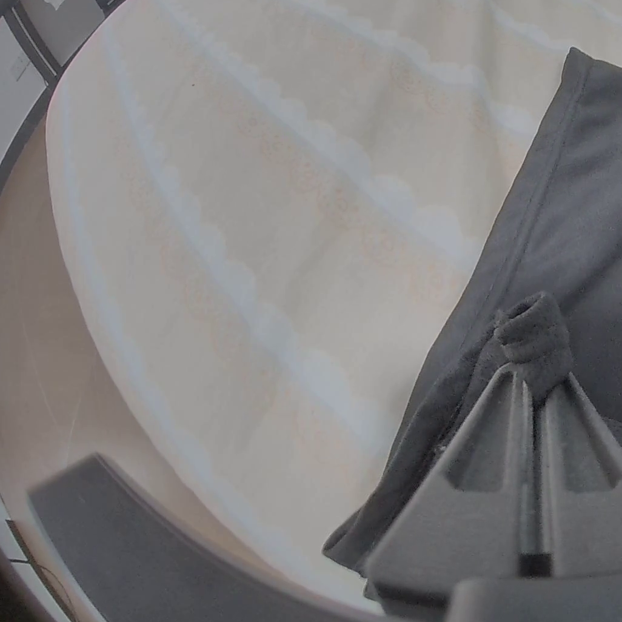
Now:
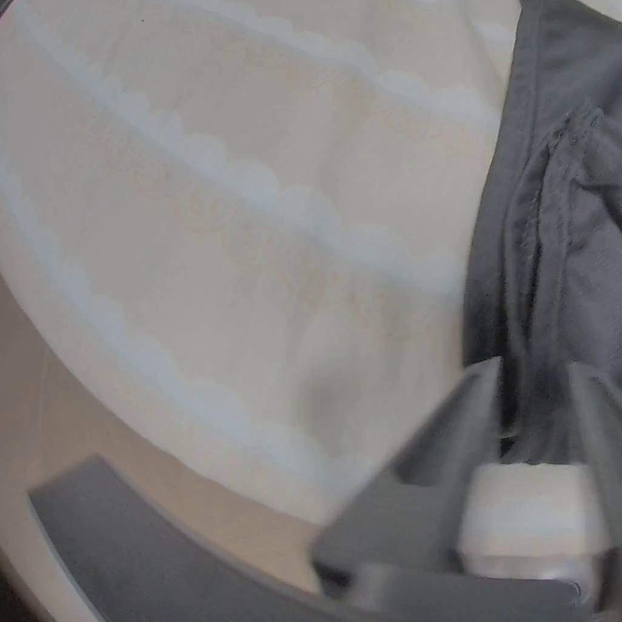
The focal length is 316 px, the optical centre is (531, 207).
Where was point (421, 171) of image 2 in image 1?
[380, 306]
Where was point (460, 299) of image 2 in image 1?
[386, 447]
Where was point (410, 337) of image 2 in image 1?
[335, 465]
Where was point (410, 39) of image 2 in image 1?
[412, 134]
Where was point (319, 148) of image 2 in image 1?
[293, 262]
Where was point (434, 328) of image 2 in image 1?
[357, 464]
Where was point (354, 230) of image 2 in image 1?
[307, 355]
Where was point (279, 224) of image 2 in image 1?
[251, 331]
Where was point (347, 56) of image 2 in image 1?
[343, 155]
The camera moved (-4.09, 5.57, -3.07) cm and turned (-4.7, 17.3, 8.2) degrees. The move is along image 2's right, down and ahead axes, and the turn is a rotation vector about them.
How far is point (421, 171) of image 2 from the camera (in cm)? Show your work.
Match in image 1: (380, 306)
Lens distortion: too large to triangulate
Estimated depth ≈ 12.7 cm
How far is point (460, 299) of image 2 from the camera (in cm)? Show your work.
Match in image 1: (386, 447)
Lens distortion: too large to triangulate
Estimated depth ≈ 11.2 cm
